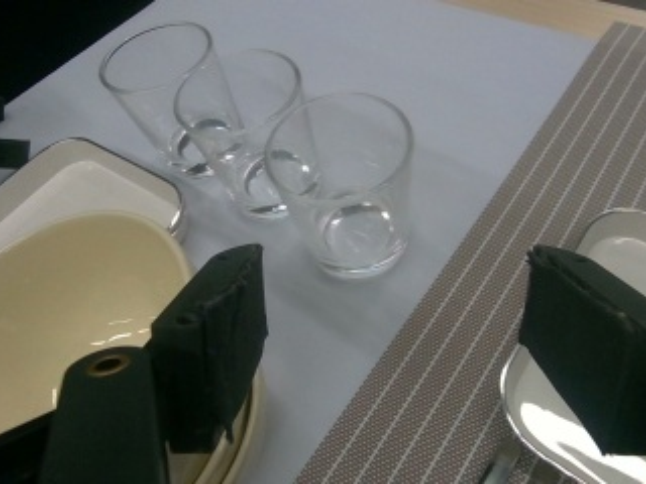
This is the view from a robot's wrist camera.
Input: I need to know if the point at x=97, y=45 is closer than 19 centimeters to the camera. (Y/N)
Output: N.
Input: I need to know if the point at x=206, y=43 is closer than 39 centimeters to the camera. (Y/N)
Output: Y.
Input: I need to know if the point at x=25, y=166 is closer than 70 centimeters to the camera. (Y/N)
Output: Y.
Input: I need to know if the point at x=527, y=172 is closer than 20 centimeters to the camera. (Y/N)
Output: N.
